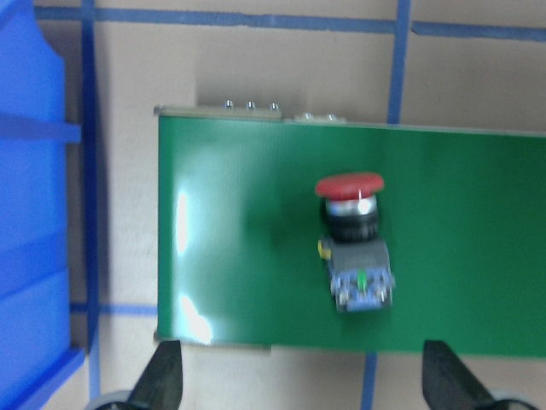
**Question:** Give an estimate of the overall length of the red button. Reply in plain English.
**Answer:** The overall length of the red button works out to 4.2 centimeters.

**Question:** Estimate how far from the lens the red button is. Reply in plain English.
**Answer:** In camera coordinates, the red button has a depth of 24.0 centimeters.

